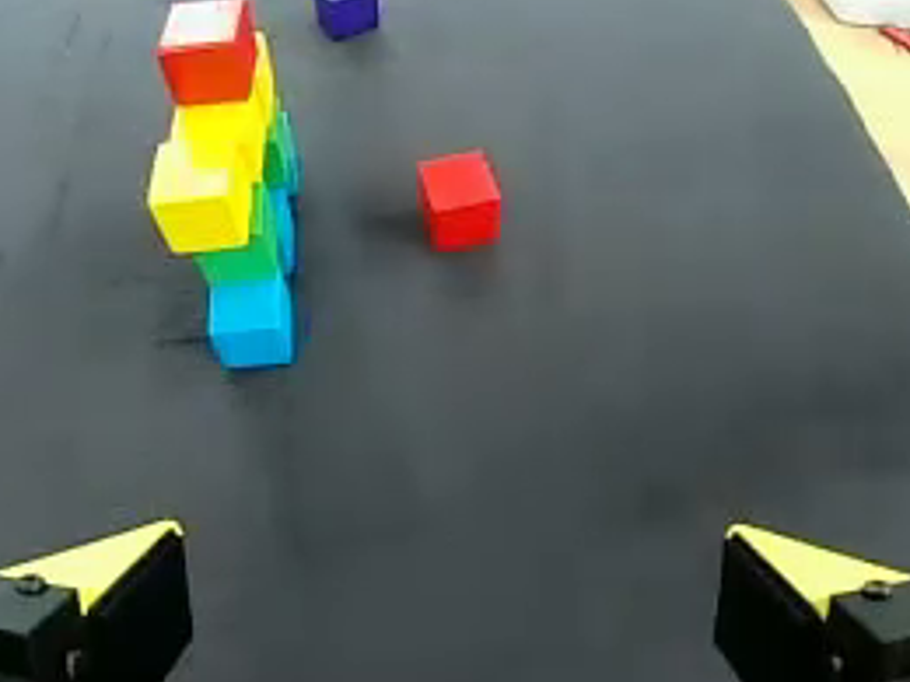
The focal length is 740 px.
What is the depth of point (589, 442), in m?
0.292
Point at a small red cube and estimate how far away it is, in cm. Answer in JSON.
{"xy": [460, 183], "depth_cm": 32.9}
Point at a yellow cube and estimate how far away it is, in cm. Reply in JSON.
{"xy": [201, 208], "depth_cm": 25.3}
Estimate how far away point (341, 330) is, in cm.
32.1
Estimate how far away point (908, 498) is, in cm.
26.9
